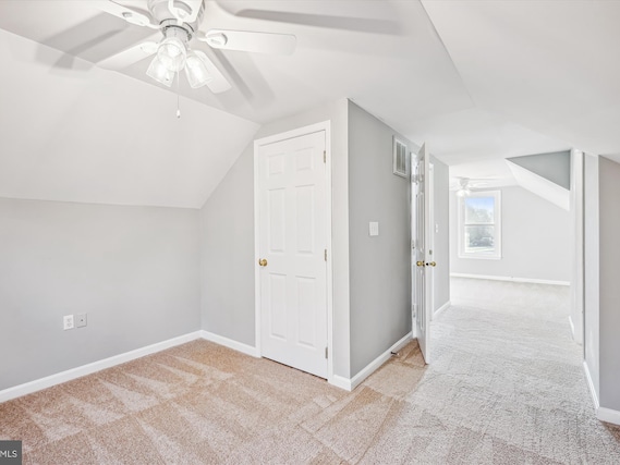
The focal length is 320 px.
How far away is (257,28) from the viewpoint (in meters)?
1.56

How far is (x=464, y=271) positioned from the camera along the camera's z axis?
8062 millimetres

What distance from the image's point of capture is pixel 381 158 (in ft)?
9.82

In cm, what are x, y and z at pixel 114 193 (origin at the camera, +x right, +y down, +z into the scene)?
(-172, -34, 276)

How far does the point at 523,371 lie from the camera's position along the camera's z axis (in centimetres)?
285

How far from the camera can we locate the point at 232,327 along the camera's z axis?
330 centimetres

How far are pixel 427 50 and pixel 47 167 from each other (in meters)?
2.62

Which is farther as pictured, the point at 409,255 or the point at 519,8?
the point at 409,255

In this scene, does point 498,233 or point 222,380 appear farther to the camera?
point 498,233

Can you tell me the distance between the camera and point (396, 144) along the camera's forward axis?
10.7ft

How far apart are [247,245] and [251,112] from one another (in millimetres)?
1224

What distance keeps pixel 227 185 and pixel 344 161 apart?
1407mm

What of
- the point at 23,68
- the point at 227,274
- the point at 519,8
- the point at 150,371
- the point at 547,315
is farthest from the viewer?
the point at 547,315

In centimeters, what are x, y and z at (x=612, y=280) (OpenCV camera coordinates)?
(194, 31, 217)

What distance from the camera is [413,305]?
12.0 feet

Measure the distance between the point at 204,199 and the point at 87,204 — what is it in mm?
1101

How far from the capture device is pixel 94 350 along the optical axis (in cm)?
271

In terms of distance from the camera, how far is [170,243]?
329 centimetres

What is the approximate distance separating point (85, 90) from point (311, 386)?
2.59 meters

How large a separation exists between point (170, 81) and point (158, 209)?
197cm

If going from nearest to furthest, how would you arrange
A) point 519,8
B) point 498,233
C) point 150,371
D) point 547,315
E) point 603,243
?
1. point 519,8
2. point 603,243
3. point 150,371
4. point 547,315
5. point 498,233

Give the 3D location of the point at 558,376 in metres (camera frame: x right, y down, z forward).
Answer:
(2.04, 1.19, 2.77)
